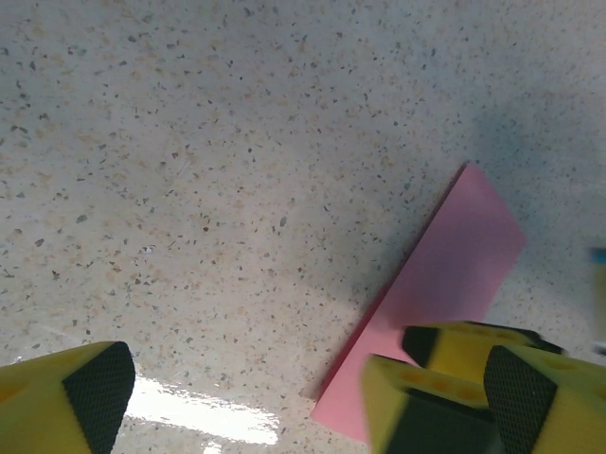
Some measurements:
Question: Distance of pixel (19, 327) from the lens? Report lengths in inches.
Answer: about 6.1in

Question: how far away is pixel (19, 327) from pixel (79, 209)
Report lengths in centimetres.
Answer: about 5.6cm

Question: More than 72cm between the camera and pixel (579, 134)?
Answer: no

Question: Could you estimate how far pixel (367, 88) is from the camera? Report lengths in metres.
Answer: about 0.211m

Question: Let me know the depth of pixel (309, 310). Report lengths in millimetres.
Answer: about 213mm

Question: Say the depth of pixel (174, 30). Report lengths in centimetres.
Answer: about 16.6cm

